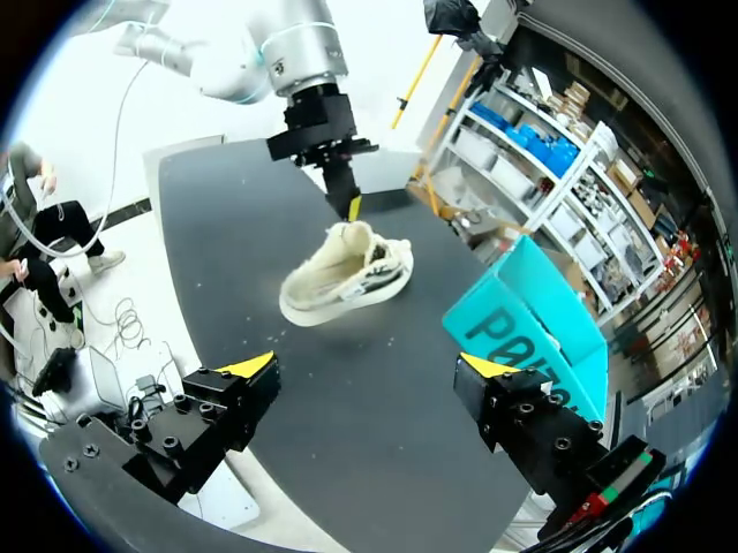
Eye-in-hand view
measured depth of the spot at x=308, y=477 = 8.4 inches.
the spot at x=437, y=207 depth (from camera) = 88.2 inches.
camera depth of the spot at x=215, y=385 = 2.5 inches.
